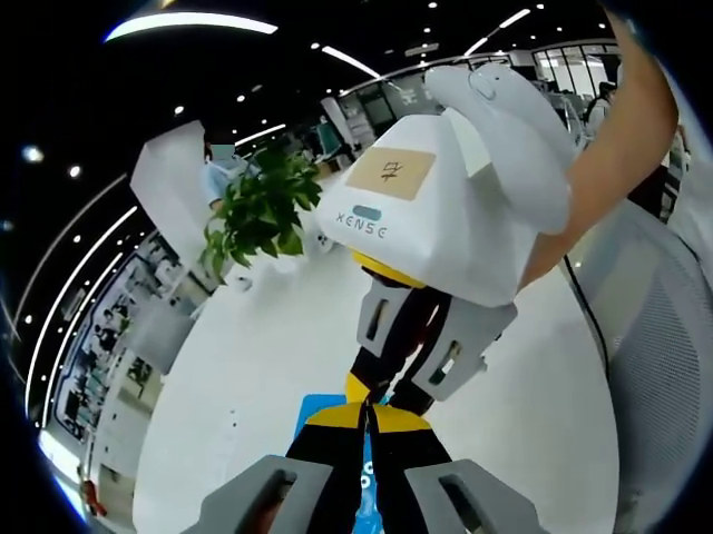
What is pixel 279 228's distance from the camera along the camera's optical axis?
51.2cm

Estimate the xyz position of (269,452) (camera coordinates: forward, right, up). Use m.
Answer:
(0.281, -0.159, -0.260)

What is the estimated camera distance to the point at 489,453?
180mm

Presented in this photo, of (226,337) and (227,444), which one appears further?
(226,337)

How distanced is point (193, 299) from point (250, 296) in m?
3.35

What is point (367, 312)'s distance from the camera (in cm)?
14.2

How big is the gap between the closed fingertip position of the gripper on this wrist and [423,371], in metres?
0.03

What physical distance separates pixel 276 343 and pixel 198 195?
9.414 feet

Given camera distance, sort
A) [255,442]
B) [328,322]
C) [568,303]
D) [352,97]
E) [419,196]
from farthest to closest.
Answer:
[352,97]
[328,322]
[255,442]
[568,303]
[419,196]

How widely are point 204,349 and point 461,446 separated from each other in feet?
2.44

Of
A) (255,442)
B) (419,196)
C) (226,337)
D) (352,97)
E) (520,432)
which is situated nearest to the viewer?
(419,196)

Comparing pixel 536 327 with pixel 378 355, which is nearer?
pixel 378 355

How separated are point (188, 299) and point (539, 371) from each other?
4136 millimetres

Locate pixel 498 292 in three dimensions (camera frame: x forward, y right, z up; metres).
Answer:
(0.065, 0.039, -0.001)

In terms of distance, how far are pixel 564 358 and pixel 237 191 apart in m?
0.73

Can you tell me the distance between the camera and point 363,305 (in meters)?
0.14

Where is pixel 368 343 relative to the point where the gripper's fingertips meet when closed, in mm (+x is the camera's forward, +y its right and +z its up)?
(26, -4, 25)

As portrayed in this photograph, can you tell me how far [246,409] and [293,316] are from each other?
23.1 cm

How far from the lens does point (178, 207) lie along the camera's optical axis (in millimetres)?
2035

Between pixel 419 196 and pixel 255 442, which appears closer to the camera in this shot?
pixel 419 196

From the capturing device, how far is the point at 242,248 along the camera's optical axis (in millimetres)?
503

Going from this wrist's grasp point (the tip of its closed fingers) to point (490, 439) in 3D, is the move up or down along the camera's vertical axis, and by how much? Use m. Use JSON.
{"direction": "down", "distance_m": 0.106}

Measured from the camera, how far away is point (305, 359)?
395 millimetres

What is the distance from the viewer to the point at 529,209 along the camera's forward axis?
0.155 ft

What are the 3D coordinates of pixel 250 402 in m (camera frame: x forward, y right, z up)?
(0.373, -0.230, -0.220)

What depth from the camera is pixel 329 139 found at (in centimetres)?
143.6

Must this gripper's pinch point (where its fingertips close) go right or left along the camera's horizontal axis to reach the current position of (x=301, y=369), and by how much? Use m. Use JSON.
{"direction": "left", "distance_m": 0.123}
